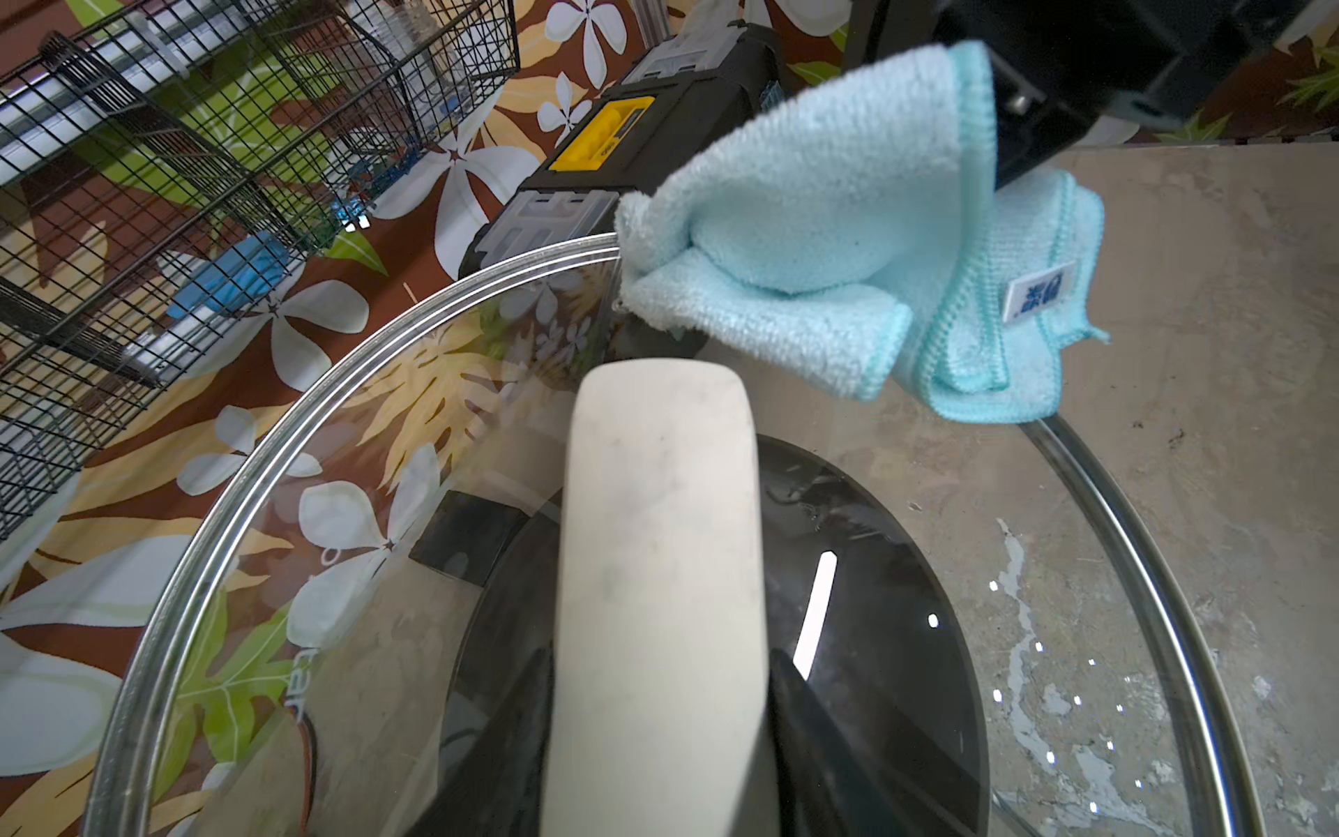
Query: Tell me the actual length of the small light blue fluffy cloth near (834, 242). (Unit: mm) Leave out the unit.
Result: 154
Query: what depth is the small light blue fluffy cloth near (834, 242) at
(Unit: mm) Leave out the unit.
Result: 120
